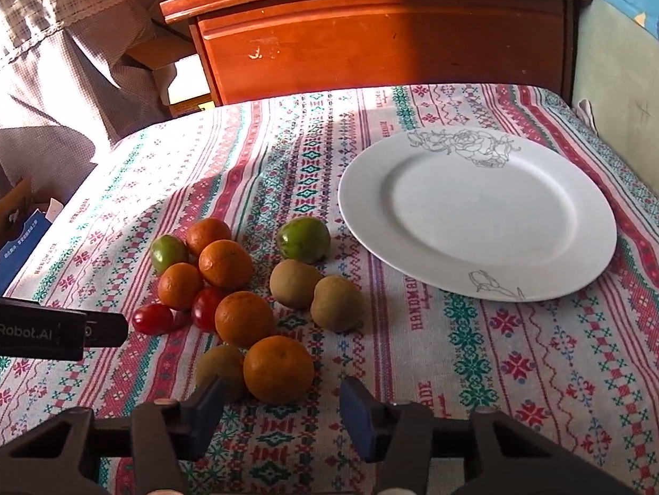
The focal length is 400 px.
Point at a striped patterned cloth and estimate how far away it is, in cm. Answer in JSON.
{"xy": [524, 359], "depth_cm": 16.7}
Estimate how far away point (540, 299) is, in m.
0.17
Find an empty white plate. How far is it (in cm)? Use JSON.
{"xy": [476, 216], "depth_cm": 23.9}
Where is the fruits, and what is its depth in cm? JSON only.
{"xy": [243, 301], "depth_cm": 20.4}
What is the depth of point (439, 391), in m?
0.17
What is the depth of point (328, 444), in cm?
16.2
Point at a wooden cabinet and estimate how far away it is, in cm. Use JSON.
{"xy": [381, 35], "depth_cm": 35.5}
